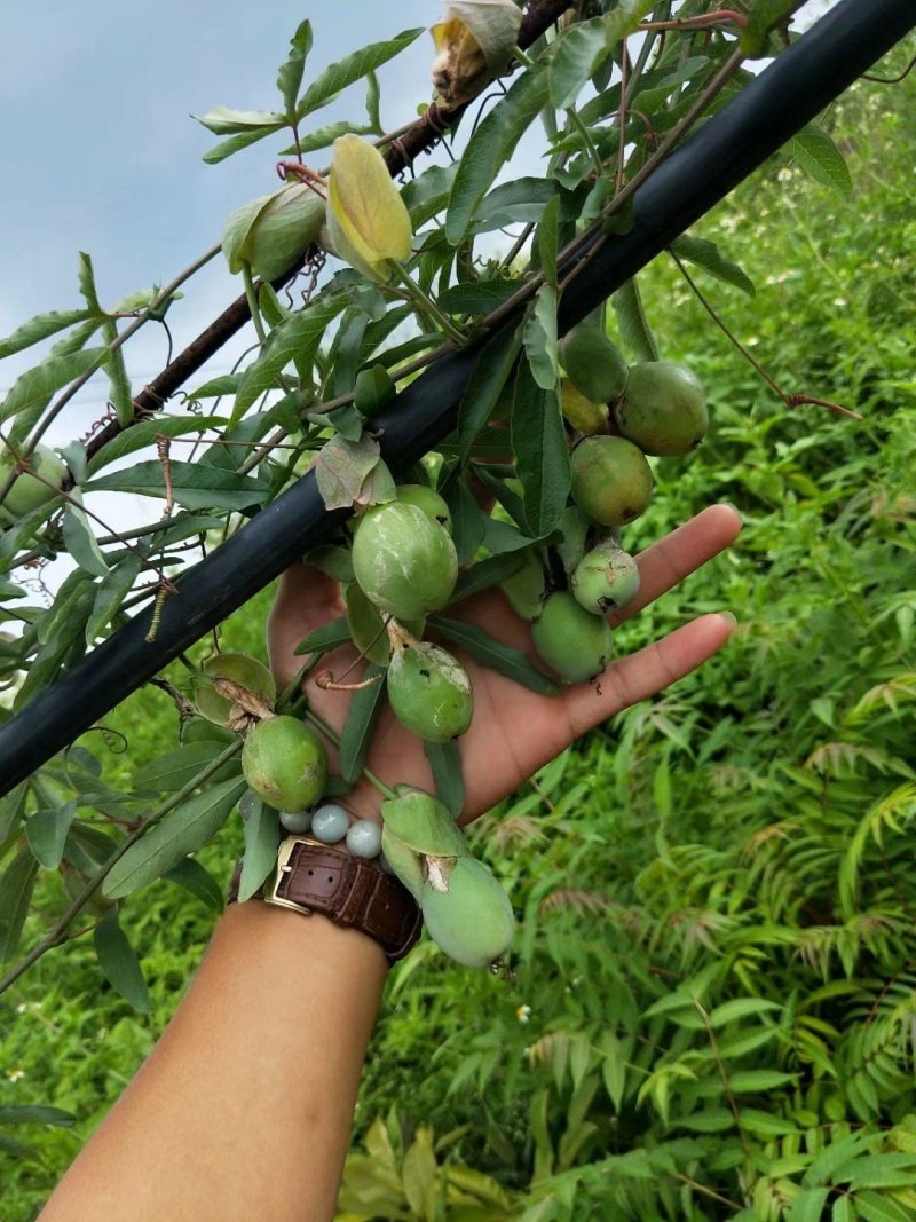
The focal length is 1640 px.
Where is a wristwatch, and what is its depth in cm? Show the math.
Pixel: (341, 892)
Endpoints: (238, 865), (421, 927)
Size in the image = √((421 - 238)² + (927 - 865)²) = 193 px
Real size ≈ 7.0 cm
Distance = focal length × real size / size in the image = 1640 × 7.0 / 193 = 59.5 cm
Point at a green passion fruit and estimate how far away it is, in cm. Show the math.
Pixel: (404, 561)
Endpoints: (377, 506), (431, 612)
Size in the image = √((431 - 377)² + (612 - 506)²) = 119 px
Real size ≈ 3.5 cm
Distance = focal length × real size / size in the image = 1640 × 3.5 / 119 = 48.2 cm
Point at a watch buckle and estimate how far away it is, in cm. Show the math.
Pixel: (284, 872)
Endpoints: (281, 907), (292, 836)
Size in the image = √((292 - 281)² + (907 - 836)²) = 72 px
Real size ≈ 2.6 cm
Distance = focal length × real size / size in the image = 1640 × 2.6 / 72 = 59.2 cm
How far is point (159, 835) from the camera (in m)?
0.580
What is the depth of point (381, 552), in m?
0.484
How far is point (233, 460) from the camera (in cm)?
53.1
